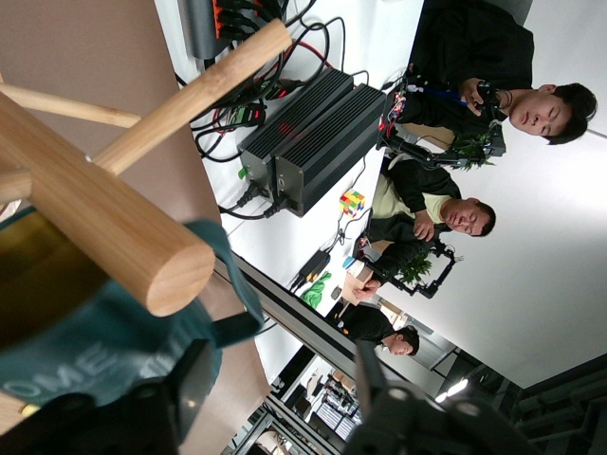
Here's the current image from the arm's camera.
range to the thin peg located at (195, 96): 12.4 cm
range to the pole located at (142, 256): 9.6 cm
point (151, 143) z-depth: 12.5 cm
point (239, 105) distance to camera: 49.2 cm
